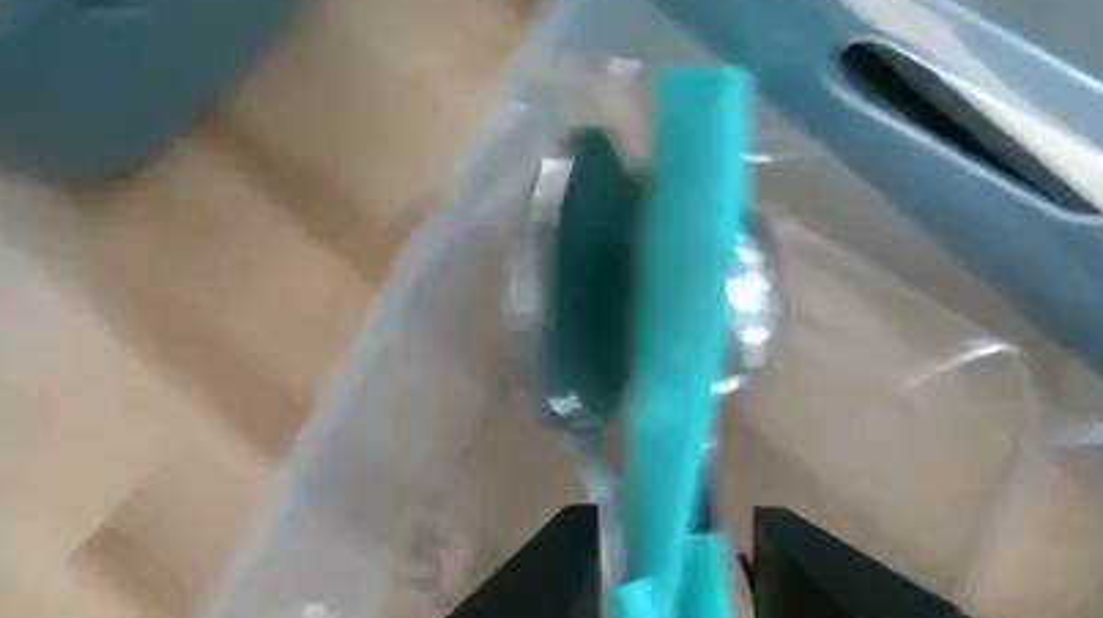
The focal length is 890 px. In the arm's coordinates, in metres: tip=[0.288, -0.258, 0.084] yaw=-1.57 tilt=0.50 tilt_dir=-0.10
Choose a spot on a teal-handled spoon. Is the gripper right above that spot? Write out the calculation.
Teal-handled spoon: at (674, 386)
Where the gripper would land: (645, 527)
Gap right in the image ≈ 0.005 m
Gap up in the image ≈ 0.025 m
Image right, in the arm's axes = (cos(yaw), sin(yaw)) = (cos(-1.57), sin(-1.57)) = (0.001, -1.000)
Image up, in the arm's axes = (-sin(yaw), cos(yaw)) = (1.000, 0.001)
Move = gap right × image right + gap up × image up = 0.005 × (0.001, -1.000) + 0.025 × (1.000, 0.001) = (0.025, -0.005) m
New position = tip + move = (0.288, -0.258) + (0.025, -0.005) = (0.313, -0.263) m
Length of the move = √(0.025² + (-0.005)²) = 0.025 m
Lined up (within 0.02 m)? 0.025 ≥ 0.02, so no
